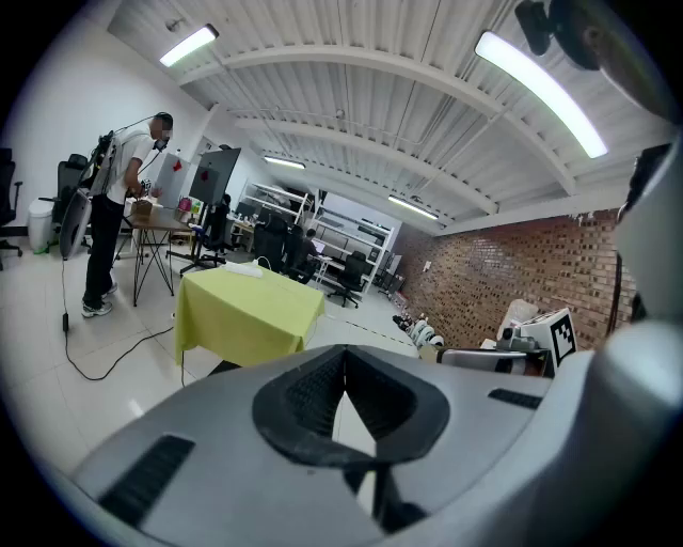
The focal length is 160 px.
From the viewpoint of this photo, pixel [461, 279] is 2.556 m away.
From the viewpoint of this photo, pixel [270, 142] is 3.266 m away.
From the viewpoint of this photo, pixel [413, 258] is 5.375 m away.
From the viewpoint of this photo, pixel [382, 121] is 1.705 m away.
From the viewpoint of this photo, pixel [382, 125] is 1.792 m away.
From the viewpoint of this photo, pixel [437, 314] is 2.862 m away.
